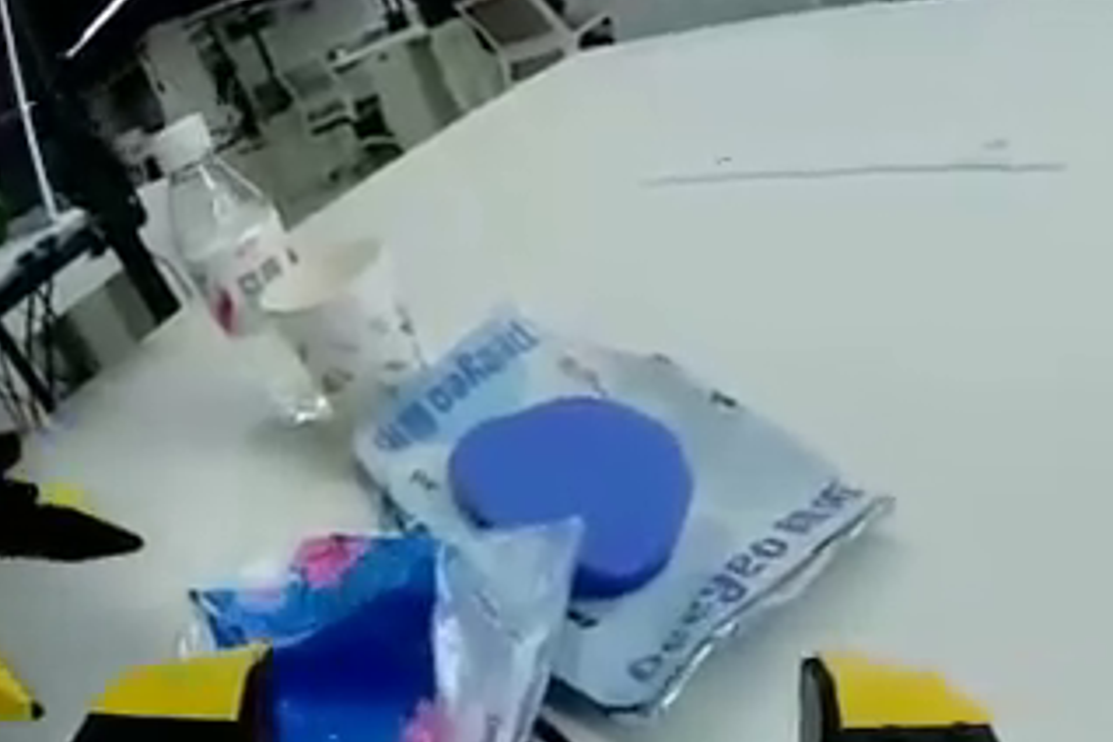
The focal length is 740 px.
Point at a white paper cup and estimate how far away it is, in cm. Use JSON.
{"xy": [337, 309], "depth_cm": 32.0}
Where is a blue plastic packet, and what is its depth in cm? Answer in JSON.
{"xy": [407, 642], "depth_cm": 18.0}
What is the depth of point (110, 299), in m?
2.030
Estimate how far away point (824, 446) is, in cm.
24.8
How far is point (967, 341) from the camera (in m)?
0.262
